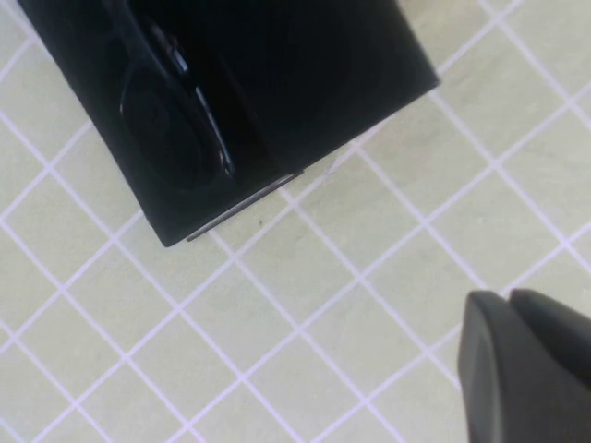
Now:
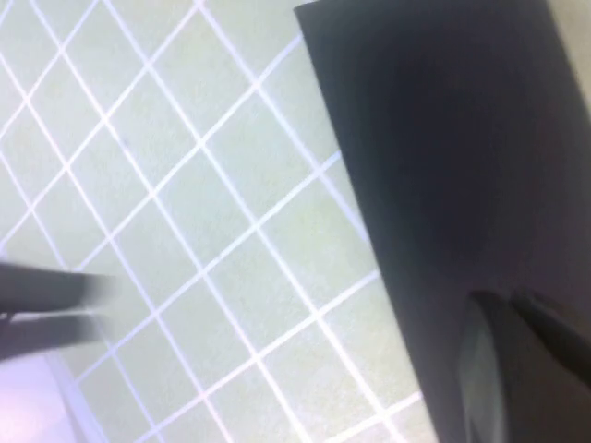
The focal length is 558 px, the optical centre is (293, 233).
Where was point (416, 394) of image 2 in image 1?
[139, 212]
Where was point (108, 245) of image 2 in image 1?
out of view
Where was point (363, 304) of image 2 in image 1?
[87, 148]
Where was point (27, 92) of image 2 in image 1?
out of view
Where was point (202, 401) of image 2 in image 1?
out of view
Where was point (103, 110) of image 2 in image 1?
out of view
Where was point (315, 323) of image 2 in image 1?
[49, 174]
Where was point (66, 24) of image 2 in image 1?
out of view
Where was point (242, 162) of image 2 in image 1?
out of view
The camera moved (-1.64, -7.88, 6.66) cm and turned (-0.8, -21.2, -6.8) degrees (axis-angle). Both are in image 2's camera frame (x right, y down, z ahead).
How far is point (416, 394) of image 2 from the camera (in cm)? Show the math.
Match in image 1: (139, 212)
Lens distortion: small
Without the rotation = (139, 212) rotated by (0.8, 21.2, 6.8) degrees = (353, 199)
Shift in y = 199 − 394 = -195 px
Pixels from centre = 199 − 233 = -34 px
Depth = (focal length × move down − pixels from centre × move ahead) ÷ shift = (558 × (-7.88) − (-34) × 6.66) ÷ (-195) = (-4397.04 − (-226.44)) ÷ (-195) = -4170.6 ÷ (-195) = 21.4 cm
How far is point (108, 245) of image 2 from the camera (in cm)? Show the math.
Match in image 1: out of view, so can't triangulate
Estimated depth ≈ 29.0 cm
